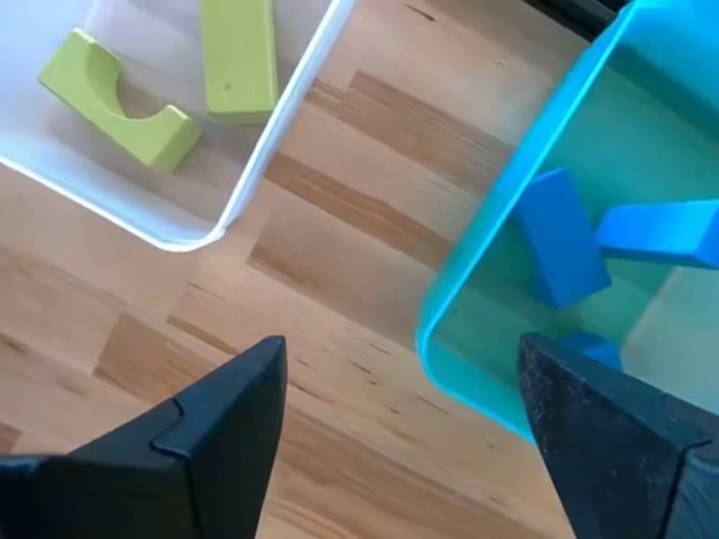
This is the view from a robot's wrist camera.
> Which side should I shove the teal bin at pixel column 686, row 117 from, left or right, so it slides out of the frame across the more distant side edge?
Right
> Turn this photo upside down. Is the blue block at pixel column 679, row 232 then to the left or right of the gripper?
Left
